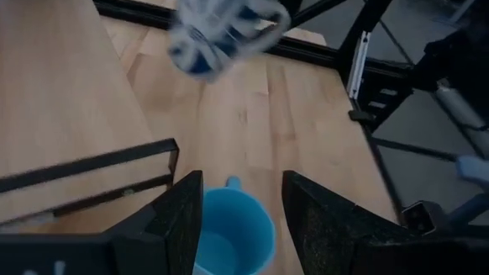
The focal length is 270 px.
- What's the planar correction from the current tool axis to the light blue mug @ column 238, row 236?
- right 8 mm, down 157 mm
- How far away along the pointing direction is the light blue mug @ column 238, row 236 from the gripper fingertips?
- 157 mm
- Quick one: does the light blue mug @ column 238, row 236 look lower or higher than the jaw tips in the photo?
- lower
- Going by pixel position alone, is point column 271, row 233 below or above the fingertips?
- below
